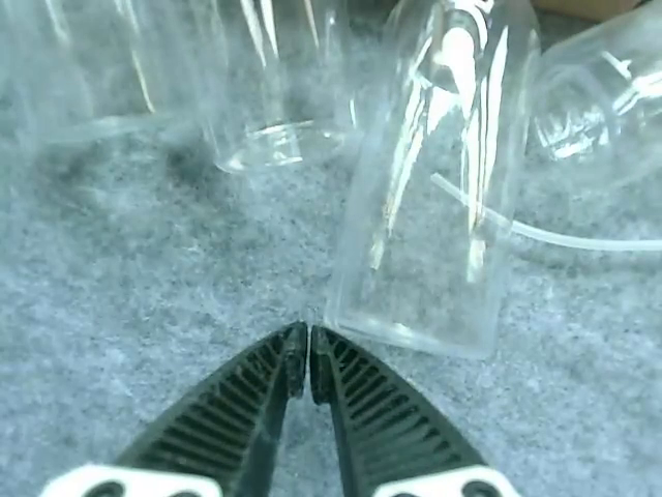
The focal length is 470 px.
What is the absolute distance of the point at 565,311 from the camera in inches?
5.52

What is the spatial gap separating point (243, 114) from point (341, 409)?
0.09 m

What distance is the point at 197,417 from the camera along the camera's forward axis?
0.09m

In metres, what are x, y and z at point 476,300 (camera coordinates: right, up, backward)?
(0.040, -0.015, -0.139)

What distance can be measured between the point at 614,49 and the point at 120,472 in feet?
0.58

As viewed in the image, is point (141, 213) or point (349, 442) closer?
point (349, 442)

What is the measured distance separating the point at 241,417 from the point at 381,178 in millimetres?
81

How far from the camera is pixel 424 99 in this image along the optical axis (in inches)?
5.76

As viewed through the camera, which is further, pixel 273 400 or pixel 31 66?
pixel 31 66

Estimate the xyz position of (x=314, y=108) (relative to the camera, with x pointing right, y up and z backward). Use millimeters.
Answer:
(-9, 44, -145)

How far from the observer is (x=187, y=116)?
0.14 m

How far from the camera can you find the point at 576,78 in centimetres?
15.0

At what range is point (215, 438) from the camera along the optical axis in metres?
0.09

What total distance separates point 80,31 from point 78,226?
61 mm

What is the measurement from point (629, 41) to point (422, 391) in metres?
0.13

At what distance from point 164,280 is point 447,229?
0.09 m

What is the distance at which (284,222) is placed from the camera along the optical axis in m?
0.14

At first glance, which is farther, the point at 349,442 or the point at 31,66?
the point at 31,66

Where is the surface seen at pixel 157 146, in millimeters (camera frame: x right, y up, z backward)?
(-55, 31, -141)

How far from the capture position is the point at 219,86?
144mm

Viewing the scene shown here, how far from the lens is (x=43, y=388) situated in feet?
0.43
